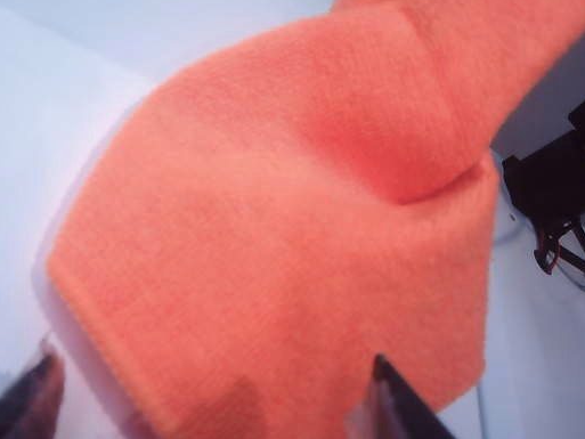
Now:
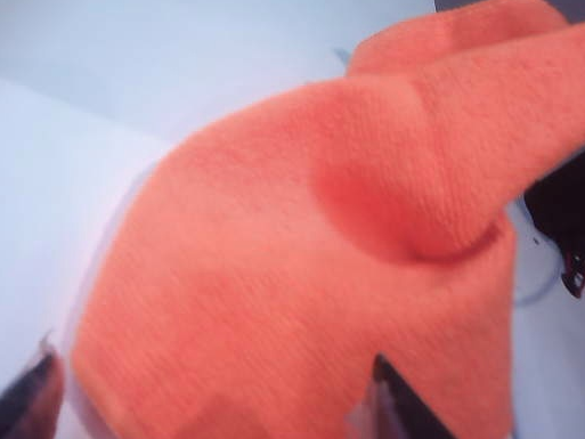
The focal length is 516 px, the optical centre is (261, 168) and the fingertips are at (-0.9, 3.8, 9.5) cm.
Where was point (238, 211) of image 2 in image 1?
[228, 146]
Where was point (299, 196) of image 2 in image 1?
[289, 134]
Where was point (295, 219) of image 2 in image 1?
[286, 157]
